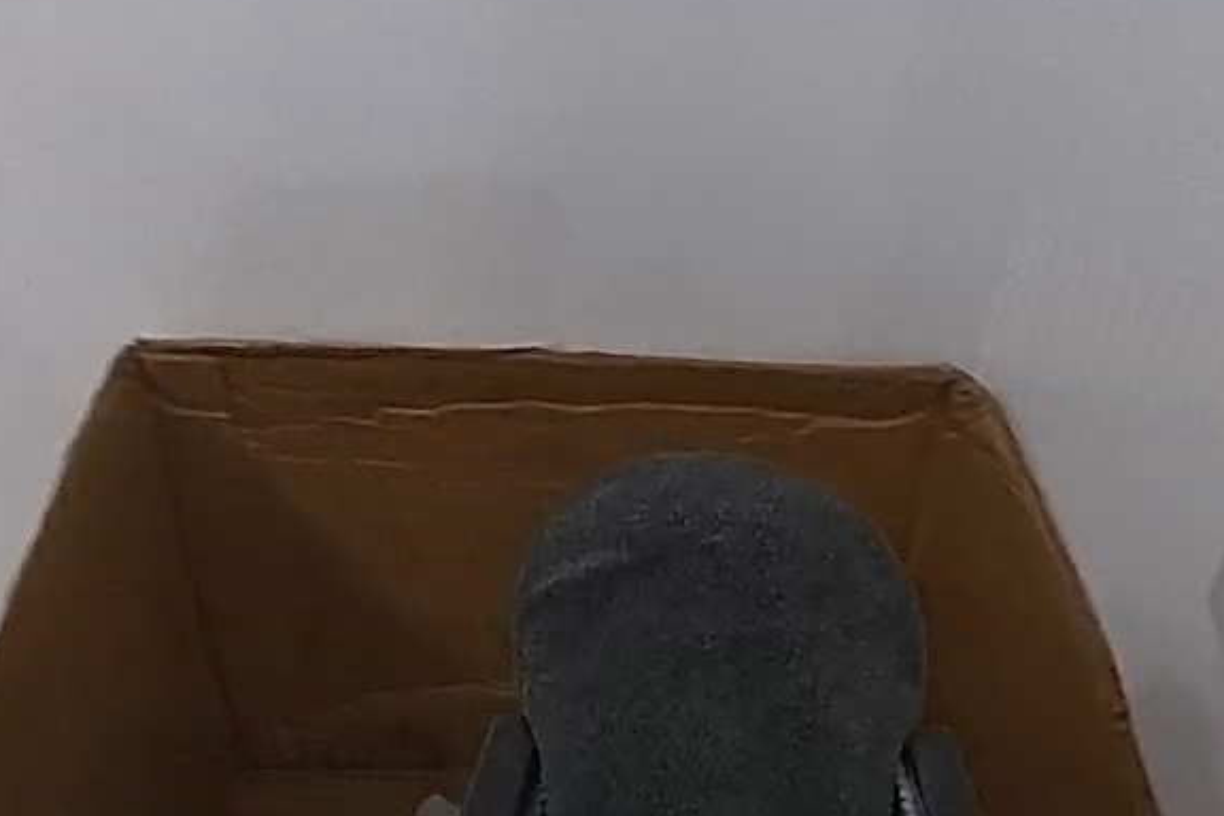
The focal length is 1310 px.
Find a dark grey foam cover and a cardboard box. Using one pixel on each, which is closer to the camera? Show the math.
Dark grey foam cover: pixel (719, 632), depth: about 10.4 cm
Cardboard box: pixel (258, 623), depth: about 45.4 cm
Compare the depths: 10.4 < 45.4
Closer to the camera: dark grey foam cover
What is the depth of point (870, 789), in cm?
10.0
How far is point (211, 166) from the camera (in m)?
0.351
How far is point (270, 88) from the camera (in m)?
0.339
